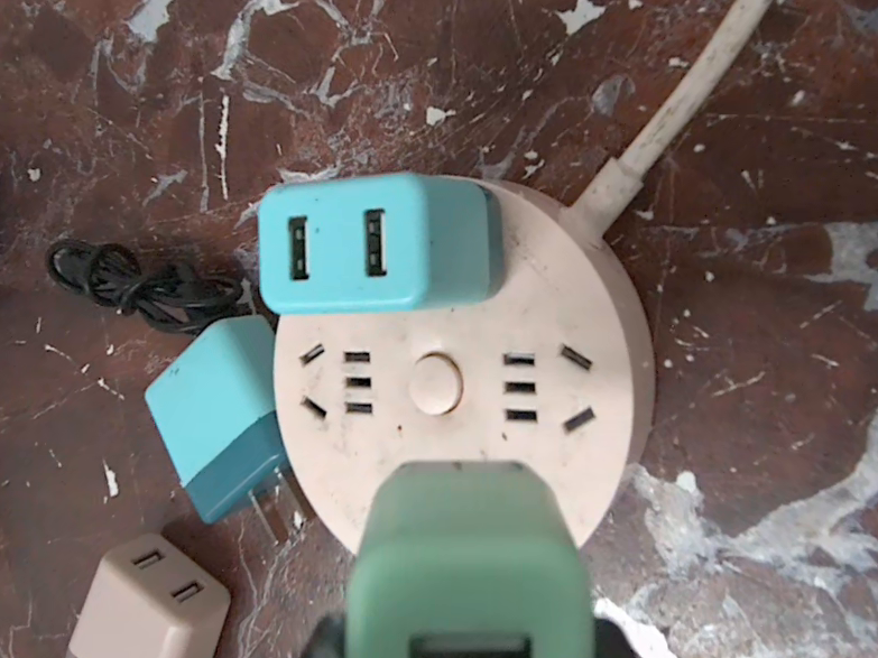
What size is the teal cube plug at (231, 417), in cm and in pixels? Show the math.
True size: about 4.5 cm
Opposite edges: (196, 338), (262, 485)
Size in pixels = sqrt((262 - 196)^2 + (485 - 338)^2) = 161 px
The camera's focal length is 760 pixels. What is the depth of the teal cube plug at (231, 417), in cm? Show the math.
Distance from the camera = focal length * true size / size in pixels = 760 * 4.5 / 161 = 21.2 cm
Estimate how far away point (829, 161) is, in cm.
18.6
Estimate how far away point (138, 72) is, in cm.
27.4
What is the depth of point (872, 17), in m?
0.182
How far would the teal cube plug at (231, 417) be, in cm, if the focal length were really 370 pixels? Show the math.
Distance from the camera = focal length * true size / size in pixels = 370 * 4.5 / 161 = 10.3 cm
